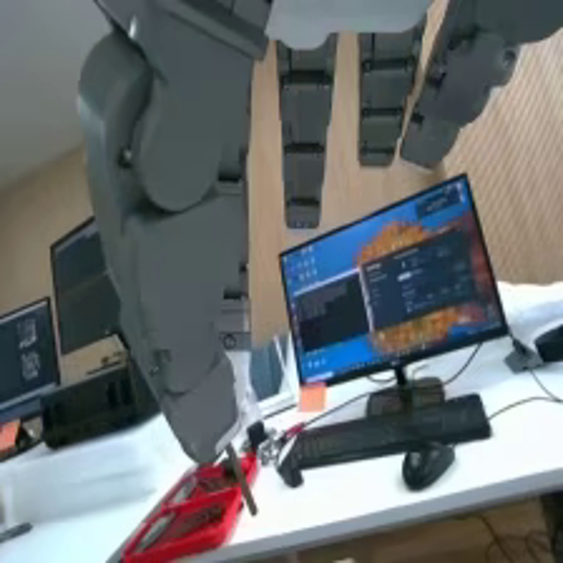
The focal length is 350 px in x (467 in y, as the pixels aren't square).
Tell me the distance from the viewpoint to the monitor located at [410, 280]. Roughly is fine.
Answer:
36 inches
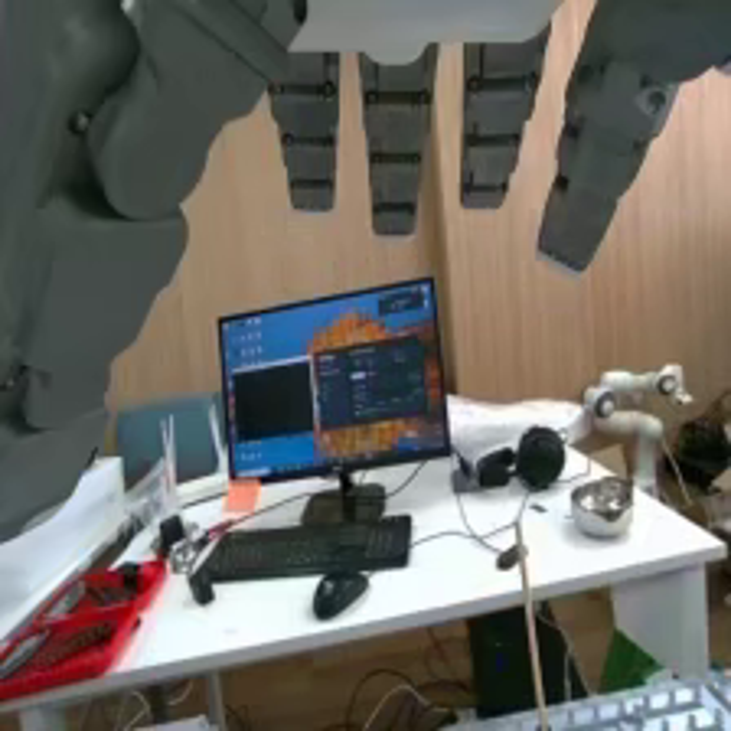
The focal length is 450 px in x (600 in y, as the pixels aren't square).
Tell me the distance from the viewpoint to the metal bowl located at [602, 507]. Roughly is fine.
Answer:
32 inches
